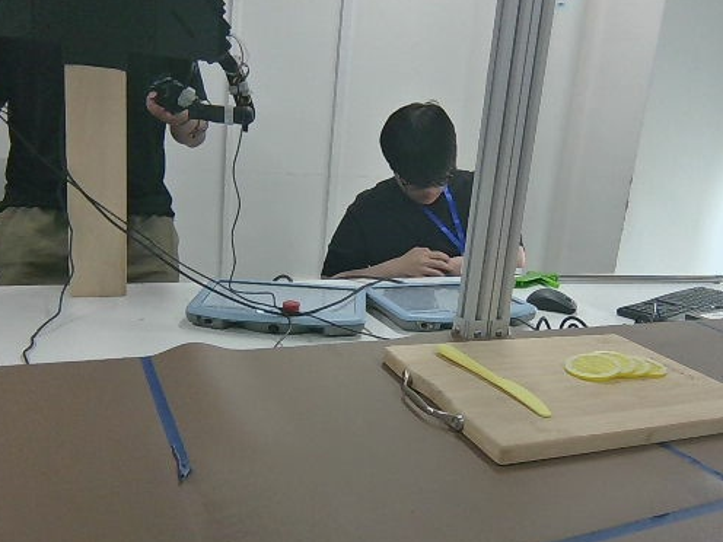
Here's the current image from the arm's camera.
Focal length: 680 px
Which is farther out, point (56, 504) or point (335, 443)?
Point (335, 443)
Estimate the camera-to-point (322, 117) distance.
2.699 m
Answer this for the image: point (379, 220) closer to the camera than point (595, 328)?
Nope
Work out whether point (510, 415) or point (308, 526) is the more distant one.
Point (510, 415)
